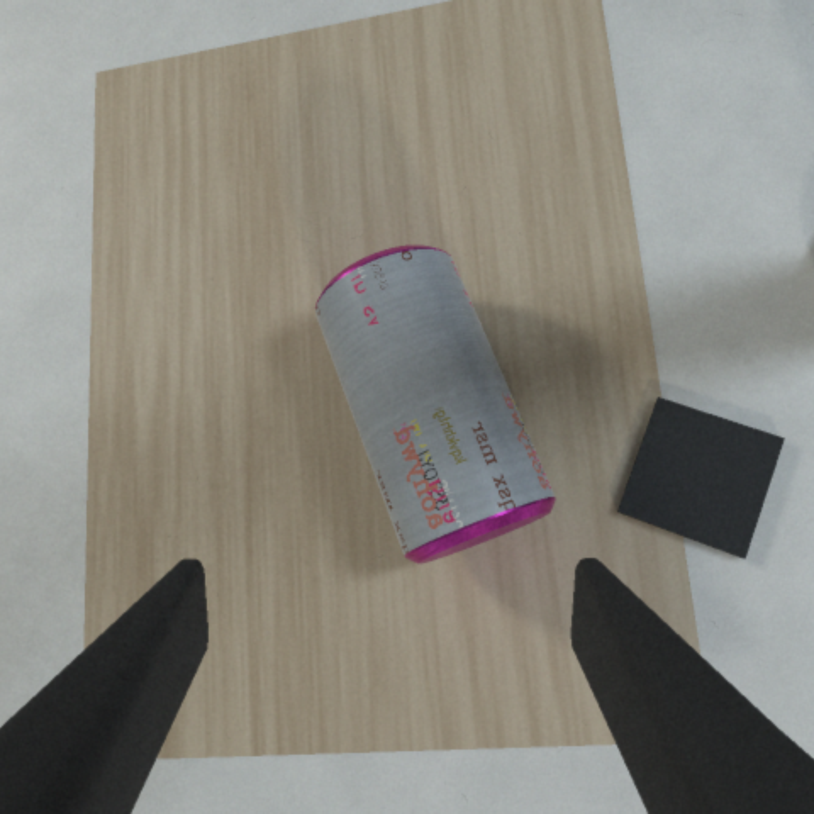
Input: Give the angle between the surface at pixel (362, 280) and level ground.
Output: 9°
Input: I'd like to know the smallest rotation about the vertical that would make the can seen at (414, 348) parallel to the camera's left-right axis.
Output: 69°
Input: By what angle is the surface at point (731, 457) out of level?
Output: 0°
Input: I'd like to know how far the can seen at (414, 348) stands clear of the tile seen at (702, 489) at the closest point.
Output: 0.033 meters
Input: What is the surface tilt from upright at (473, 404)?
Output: 58°
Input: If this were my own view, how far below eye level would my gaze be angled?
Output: 74°
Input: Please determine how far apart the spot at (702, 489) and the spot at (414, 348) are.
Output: 0.139 meters
